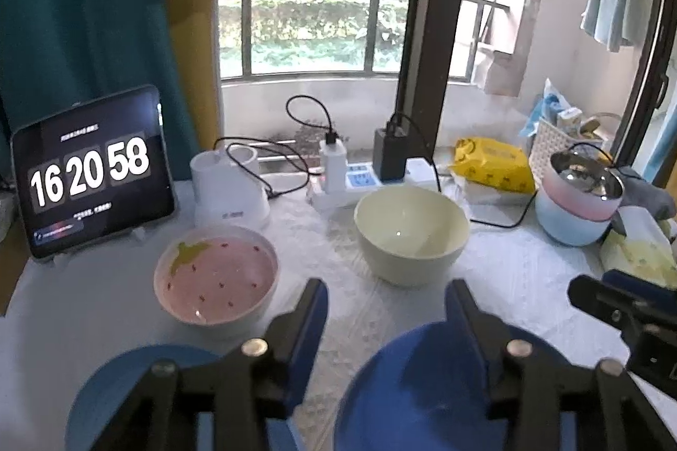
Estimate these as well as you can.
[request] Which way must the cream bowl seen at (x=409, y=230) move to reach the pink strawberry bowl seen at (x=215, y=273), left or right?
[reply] left
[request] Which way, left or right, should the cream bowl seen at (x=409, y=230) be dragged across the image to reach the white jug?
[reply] left
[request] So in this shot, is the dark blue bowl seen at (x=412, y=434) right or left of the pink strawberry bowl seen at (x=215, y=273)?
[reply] right
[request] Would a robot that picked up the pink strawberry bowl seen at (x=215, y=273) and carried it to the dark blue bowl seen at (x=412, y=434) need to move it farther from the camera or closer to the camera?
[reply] closer
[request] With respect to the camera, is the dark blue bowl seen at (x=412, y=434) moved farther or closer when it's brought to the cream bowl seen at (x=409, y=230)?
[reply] farther
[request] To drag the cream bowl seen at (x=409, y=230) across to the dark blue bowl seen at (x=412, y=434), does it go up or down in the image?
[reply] down
